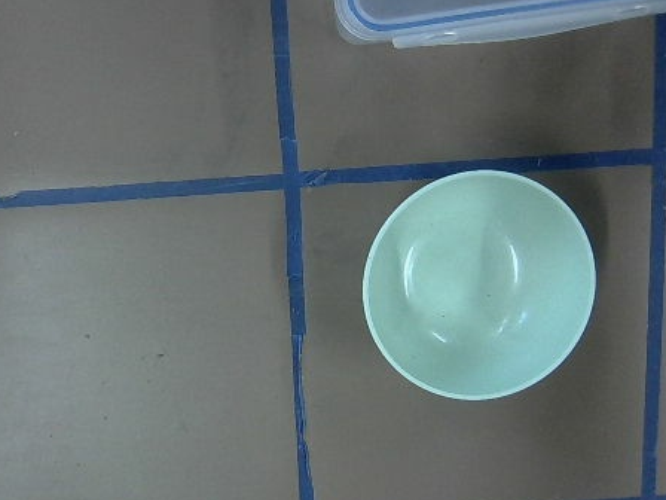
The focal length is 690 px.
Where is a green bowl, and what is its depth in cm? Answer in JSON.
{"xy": [479, 283], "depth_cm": 45.0}
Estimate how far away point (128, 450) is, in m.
0.472
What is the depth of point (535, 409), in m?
0.470
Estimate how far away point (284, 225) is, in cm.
44.7
